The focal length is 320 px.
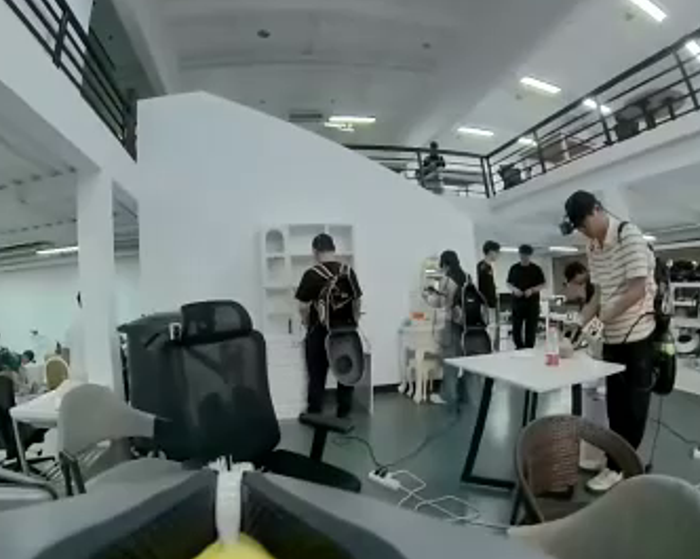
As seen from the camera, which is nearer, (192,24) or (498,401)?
(498,401)

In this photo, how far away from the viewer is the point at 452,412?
2893mm

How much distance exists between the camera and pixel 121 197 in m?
2.644

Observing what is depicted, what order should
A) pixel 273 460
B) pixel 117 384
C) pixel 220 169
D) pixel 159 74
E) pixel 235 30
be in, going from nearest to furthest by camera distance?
1. pixel 273 460
2. pixel 117 384
3. pixel 220 169
4. pixel 159 74
5. pixel 235 30

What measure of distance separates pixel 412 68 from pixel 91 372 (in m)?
7.399

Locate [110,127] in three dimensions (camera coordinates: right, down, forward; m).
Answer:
(-2.322, -1.694, 2.555)

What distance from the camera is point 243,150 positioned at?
3139 millimetres

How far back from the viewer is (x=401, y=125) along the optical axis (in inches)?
302.25

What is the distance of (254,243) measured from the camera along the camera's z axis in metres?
3.076

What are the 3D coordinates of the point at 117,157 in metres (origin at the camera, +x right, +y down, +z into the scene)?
(-2.068, -1.239, 2.382)

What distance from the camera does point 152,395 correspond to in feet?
5.434

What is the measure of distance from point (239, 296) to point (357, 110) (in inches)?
246.39

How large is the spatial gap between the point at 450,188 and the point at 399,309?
3211mm

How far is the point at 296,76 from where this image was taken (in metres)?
5.959

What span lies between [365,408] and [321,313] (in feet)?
3.418

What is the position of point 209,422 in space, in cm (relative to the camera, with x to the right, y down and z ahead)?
(-49.8, 53.9, 103.1)

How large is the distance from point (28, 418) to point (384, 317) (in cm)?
329.9

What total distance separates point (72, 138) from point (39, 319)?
12.739 feet

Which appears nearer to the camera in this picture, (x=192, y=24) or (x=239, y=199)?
(x=239, y=199)

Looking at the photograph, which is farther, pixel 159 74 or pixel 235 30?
pixel 235 30

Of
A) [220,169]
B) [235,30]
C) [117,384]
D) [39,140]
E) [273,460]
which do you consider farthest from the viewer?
[235,30]

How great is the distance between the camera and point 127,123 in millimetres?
2909

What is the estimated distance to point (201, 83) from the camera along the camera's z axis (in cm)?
537.5
